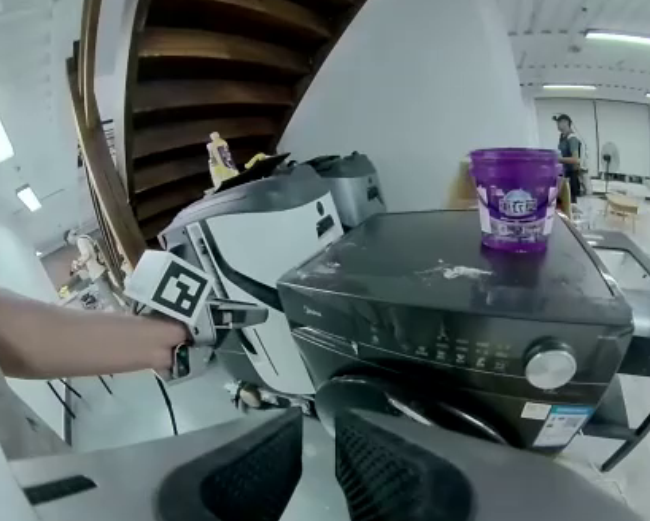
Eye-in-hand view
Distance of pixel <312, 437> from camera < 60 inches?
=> yes
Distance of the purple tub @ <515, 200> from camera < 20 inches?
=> yes
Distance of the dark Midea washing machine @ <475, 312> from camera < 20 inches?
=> yes
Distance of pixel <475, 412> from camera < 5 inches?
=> no
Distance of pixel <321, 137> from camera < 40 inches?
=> no
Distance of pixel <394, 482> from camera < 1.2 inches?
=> no
